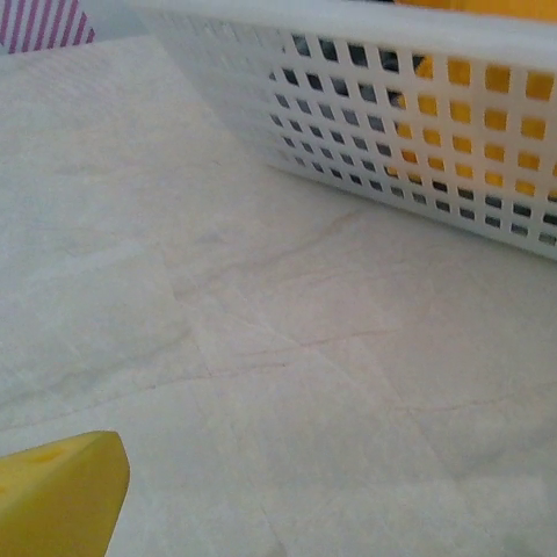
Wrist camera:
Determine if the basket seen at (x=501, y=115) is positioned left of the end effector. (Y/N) N
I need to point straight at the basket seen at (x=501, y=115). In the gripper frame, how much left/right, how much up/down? It's 42 mm to the right and 58 mm up.
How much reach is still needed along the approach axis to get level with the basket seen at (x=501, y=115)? Still 68 mm.
